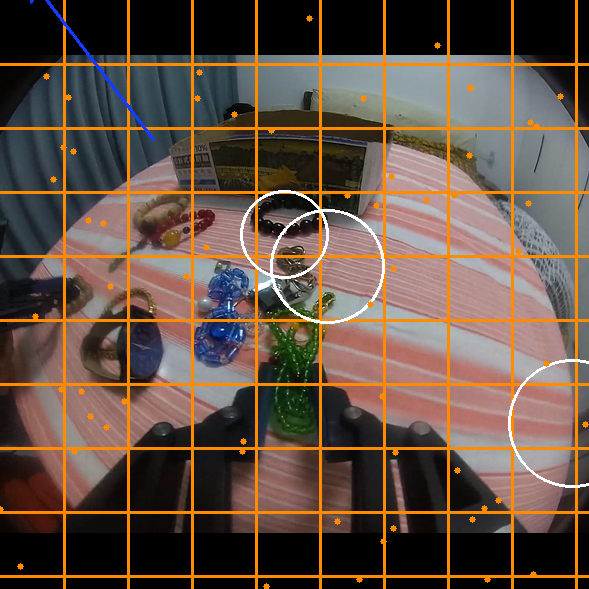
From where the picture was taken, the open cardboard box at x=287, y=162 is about 20.3 cm away.
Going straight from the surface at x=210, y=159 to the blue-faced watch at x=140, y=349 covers 24.3 cm.
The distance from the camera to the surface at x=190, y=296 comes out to 16.7 cm.
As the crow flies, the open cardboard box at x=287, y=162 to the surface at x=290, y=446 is 24.8 cm.
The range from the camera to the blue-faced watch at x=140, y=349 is 11.4 cm.
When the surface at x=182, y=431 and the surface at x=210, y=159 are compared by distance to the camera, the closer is the surface at x=182, y=431.
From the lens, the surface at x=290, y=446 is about 10.3 cm away.
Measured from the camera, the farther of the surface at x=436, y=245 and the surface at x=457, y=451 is the surface at x=436, y=245.
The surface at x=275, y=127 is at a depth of 32.2 cm.
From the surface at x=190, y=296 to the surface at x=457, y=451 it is 22.0 cm.
